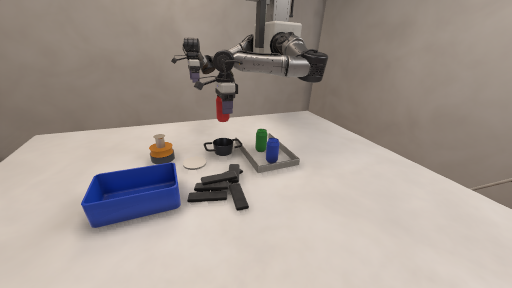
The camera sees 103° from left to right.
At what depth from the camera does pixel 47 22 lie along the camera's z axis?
5.672 feet

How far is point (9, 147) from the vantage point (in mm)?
1980

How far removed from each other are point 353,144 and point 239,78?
1.882 m

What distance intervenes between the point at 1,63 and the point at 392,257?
115.40 inches

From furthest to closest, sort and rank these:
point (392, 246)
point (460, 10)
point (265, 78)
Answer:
point (265, 78) → point (460, 10) → point (392, 246)

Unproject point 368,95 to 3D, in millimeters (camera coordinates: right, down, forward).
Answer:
(1193, -514, 2160)

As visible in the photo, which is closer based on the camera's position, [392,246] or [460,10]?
[392,246]

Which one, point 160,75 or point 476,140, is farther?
point 160,75

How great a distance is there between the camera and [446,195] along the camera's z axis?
0.707 m

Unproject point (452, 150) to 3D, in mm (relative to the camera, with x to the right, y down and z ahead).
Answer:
(1514, 50, 1569)

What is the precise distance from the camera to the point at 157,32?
205.3 cm

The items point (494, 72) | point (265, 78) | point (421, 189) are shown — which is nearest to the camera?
point (421, 189)

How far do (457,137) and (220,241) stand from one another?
75.82 inches

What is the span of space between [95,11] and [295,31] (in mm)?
1867

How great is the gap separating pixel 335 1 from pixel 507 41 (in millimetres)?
1659

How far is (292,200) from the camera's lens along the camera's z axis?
0.648 m

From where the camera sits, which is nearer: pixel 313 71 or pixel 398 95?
pixel 313 71

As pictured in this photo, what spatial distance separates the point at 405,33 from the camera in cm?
175.8

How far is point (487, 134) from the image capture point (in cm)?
138.3

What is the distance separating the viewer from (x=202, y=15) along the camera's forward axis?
2.141 metres

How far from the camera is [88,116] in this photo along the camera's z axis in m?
2.124

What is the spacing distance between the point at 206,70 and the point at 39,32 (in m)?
1.613

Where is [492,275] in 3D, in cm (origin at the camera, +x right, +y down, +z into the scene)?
(53.0, 29.5, 45.7)
